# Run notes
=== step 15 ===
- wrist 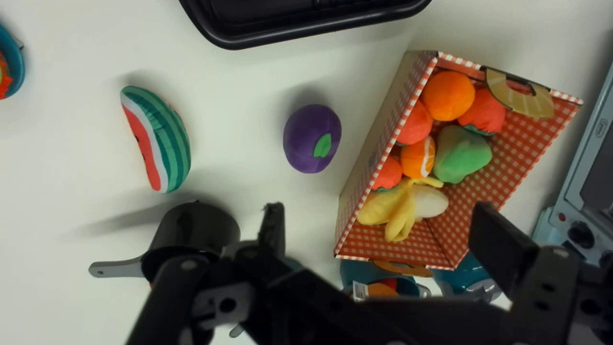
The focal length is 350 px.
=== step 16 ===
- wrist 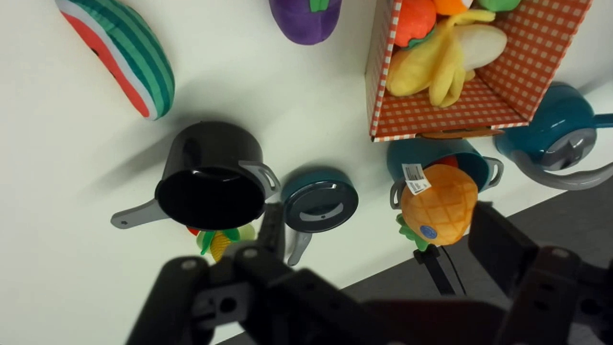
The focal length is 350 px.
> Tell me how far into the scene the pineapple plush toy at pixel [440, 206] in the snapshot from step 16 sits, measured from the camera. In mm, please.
about 370 mm
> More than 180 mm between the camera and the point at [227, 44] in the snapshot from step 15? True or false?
true
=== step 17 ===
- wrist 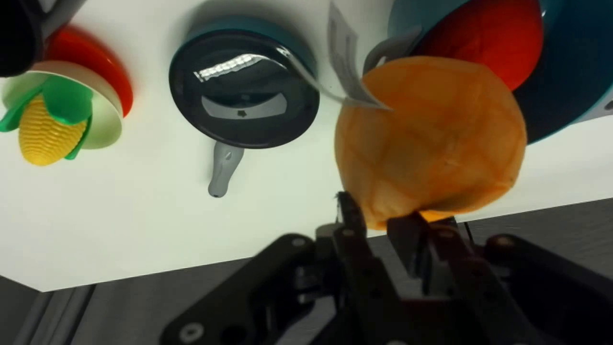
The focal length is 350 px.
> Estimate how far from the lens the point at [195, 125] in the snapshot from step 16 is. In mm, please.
about 398 mm
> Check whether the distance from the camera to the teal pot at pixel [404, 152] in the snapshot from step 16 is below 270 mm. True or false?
false
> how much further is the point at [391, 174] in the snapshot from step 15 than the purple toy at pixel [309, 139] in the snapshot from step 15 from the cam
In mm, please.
about 70 mm
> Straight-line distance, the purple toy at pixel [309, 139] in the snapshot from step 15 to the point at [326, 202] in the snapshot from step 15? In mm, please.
about 172 mm
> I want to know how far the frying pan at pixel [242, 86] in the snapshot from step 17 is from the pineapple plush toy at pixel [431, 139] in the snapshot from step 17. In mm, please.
about 161 mm
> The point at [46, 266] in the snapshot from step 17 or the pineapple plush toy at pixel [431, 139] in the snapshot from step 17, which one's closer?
the pineapple plush toy at pixel [431, 139] in the snapshot from step 17
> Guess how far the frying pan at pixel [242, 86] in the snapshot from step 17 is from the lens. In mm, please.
about 256 mm
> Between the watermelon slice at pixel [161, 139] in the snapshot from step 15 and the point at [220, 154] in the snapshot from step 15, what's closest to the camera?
the watermelon slice at pixel [161, 139] in the snapshot from step 15
